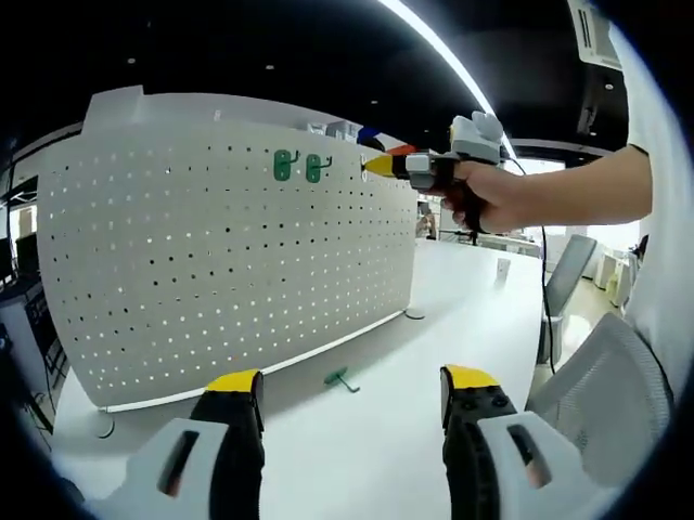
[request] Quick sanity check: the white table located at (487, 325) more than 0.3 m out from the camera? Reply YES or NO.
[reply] YES.
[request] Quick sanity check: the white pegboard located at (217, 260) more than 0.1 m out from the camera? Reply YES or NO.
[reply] YES.
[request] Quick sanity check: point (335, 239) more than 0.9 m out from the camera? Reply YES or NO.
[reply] NO.
